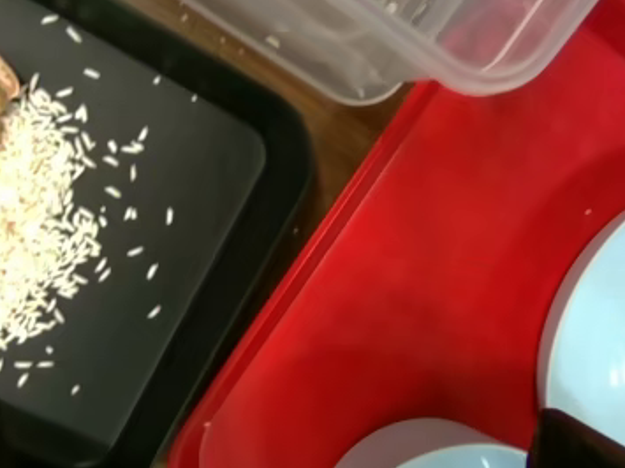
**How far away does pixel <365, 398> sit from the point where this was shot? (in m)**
From the lens, pixel <365, 398> is about 0.264 meters away.

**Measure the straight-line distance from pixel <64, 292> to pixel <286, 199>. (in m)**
Measured in 3D, the distance from pixel <64, 292> to pixel <286, 199> is 0.098 meters.

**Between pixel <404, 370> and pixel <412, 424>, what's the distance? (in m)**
Between pixel <404, 370> and pixel <412, 424>, the distance is 0.026 meters.

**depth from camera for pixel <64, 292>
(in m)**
The camera is separated from pixel <64, 292> by 0.224 meters.

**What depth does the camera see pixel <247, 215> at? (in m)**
From the viewpoint of this photo, pixel <247, 215> is 0.235 meters away.

